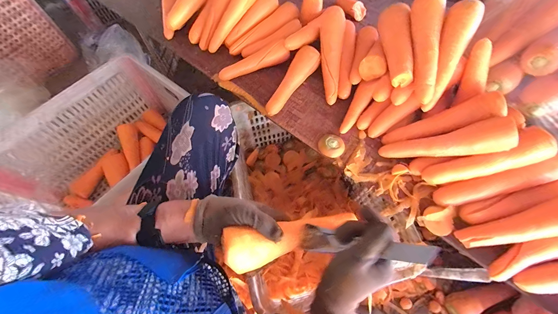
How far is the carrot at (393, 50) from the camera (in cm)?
45.6
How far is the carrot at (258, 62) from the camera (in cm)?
57.5
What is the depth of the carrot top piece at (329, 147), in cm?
50.4
